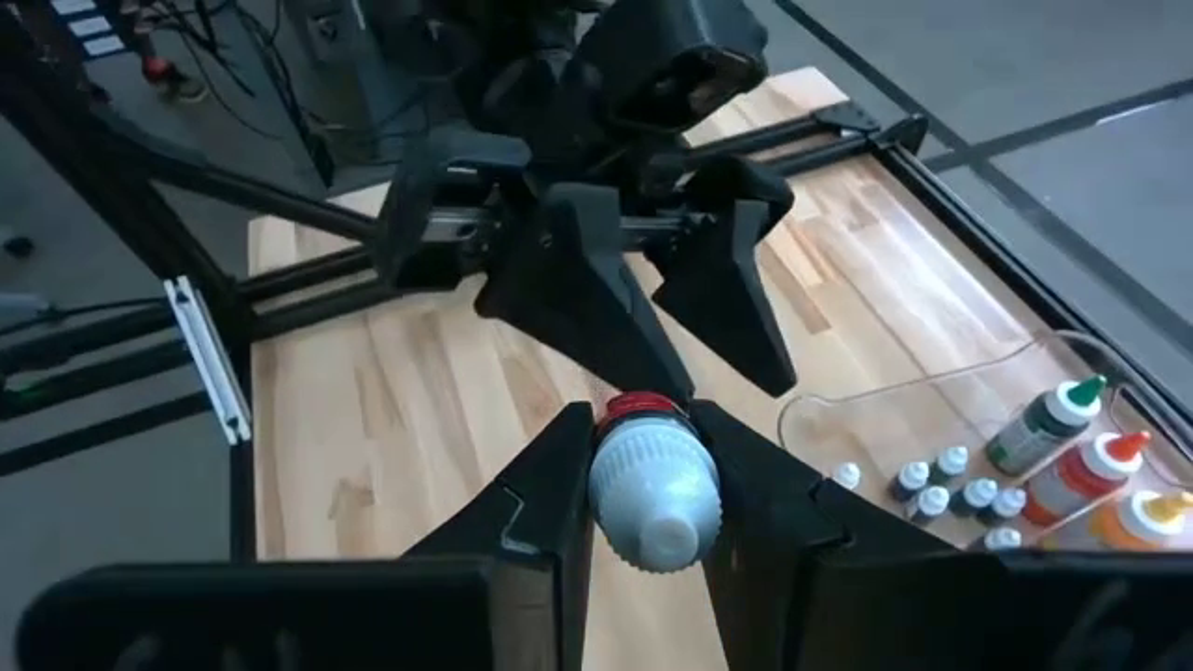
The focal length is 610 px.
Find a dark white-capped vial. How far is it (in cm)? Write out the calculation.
Location: (908, 481)
Opposite edges: (893, 498), (926, 465)
Apparent size = sqrt((926 - 893)^2 + (498 - 465)^2) = 47 px
Actual size ≈ 3.5 cm
Distance = focal length * actual size / apparent size = 610 * 3.5 / 47 = 45.4 cm
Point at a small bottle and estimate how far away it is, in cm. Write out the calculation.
Location: (1095, 466)
Opposite edges: (1025, 506), (1149, 437)
Apparent size = sqrt((1149 - 1025)^2 + (506 - 437)^2) = 142 px
Actual size ≈ 8.9 cm
Distance = focal length * actual size / apparent size = 610 * 8.9 / 142 = 38.2 cm
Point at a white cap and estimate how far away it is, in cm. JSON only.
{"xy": [653, 476], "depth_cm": 7.4}
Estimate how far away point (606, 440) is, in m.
0.086
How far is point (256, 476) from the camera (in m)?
0.508
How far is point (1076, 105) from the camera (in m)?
1.960
